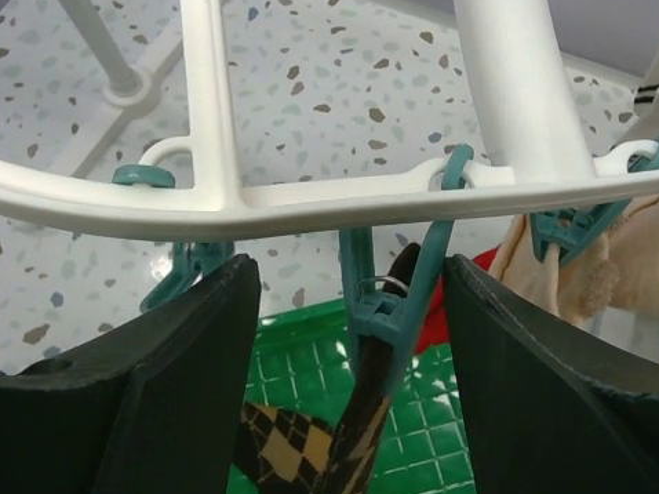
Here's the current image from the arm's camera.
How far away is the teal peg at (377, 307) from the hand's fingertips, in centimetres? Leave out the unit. 1.3
